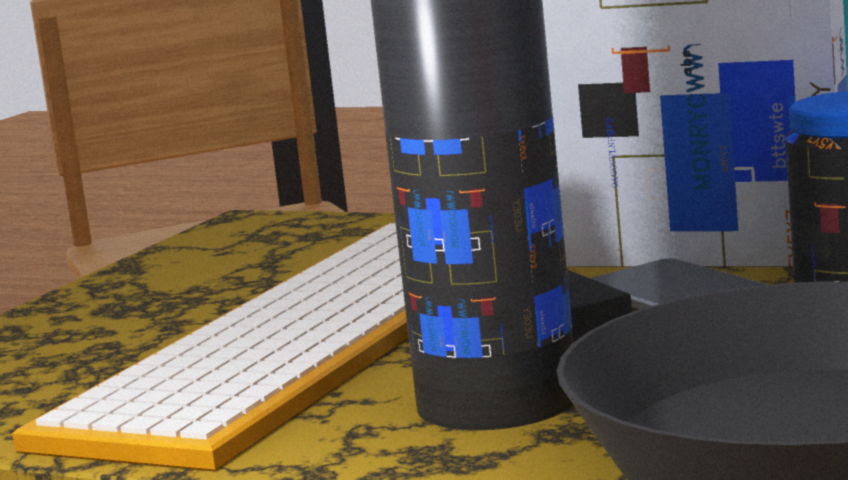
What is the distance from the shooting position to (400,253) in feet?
3.120

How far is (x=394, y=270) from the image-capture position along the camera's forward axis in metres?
1.204

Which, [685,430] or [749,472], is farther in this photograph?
[685,430]

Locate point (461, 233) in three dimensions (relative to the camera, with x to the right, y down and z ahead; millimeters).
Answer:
(19, -3, 915)

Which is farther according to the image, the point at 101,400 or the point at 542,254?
the point at 101,400

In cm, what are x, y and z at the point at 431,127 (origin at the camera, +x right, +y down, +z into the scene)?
(0.4, -5.6, 90.5)

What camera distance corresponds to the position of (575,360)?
0.906 m

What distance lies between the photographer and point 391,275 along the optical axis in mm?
1193

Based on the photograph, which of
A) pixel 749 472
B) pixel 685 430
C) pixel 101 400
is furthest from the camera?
pixel 101 400

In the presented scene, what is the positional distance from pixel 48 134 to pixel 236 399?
584.9 cm

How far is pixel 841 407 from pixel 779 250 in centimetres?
27.8

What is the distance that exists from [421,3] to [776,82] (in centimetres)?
34.0

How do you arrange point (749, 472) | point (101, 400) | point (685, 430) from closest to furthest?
point (749, 472) → point (685, 430) → point (101, 400)

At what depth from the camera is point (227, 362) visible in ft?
3.442

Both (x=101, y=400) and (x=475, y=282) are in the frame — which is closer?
(x=475, y=282)

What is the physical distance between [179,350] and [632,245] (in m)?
0.320

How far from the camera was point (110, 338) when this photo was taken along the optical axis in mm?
1180

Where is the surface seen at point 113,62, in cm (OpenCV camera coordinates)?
(-48.3, -27.6, 281.0)

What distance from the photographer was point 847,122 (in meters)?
1.057

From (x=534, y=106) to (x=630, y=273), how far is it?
0.281 meters

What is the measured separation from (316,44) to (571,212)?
8.909 feet

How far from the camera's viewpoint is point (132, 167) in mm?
5869

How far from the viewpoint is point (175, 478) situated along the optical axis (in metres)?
0.920
